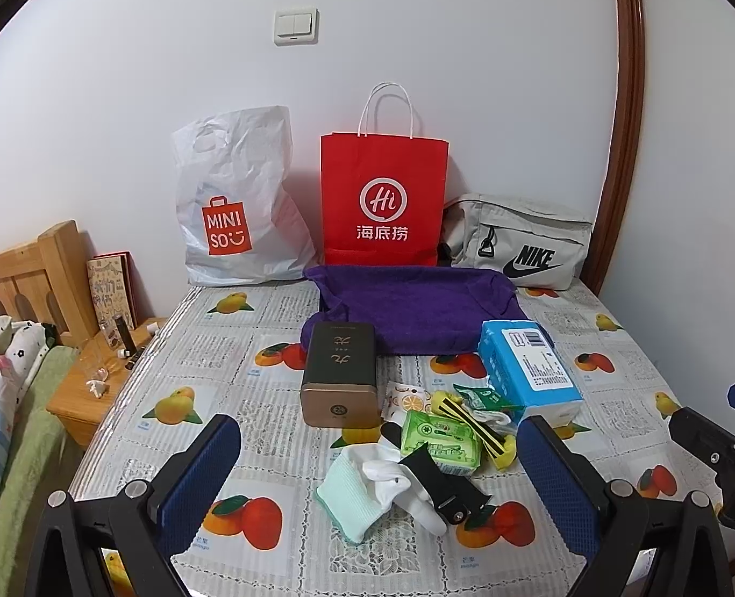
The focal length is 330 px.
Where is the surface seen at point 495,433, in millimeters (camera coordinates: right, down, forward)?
(122, 128, 280)

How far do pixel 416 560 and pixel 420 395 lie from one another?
20.8cm

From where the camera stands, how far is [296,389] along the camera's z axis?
39.9 cm

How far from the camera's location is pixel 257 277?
58.8cm

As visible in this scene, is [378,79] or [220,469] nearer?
[220,469]

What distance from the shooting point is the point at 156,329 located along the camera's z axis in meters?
0.735

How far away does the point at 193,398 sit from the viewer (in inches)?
14.51

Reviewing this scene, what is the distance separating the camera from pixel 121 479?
0.817 ft

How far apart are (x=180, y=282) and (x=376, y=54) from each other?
727 mm

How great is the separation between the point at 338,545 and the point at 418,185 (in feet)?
1.837

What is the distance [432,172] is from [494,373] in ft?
1.207

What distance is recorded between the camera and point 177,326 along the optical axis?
493 mm

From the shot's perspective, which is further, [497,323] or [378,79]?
[378,79]

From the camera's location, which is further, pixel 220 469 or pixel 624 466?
pixel 624 466

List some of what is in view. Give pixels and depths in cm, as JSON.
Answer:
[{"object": "pale green folded cloth", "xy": [350, 497], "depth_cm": 24.4}, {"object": "red paper bag", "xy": [382, 198], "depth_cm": 58.8}, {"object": "green tissue packet", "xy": [441, 436], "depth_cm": 28.0}, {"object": "tabletop", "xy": [256, 557], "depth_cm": 21.2}, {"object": "black strap", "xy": [447, 487], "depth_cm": 25.7}, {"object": "white Miniso bag", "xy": [239, 202], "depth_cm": 49.8}]

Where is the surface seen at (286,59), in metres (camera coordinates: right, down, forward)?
(-0.171, -0.500, 0.542)

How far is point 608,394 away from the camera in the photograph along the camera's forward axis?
39.1 cm

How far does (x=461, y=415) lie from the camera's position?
0.286 m
